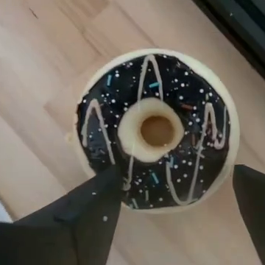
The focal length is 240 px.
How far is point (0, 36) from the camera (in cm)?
13.8
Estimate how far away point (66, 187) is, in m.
0.136
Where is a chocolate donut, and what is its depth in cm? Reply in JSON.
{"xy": [157, 130], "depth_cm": 11.4}
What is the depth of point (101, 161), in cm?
10.8
